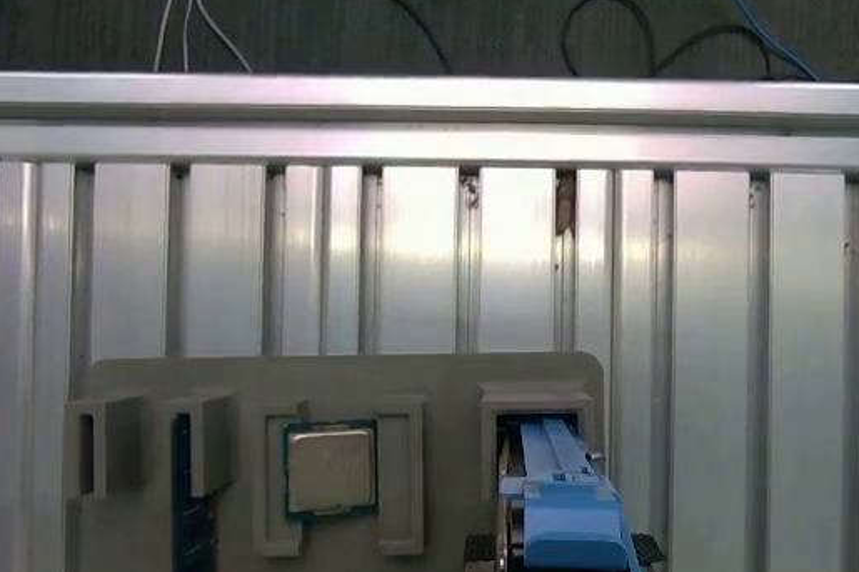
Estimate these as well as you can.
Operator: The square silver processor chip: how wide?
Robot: 3.2 cm.
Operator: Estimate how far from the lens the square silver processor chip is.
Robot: 25.3 cm.
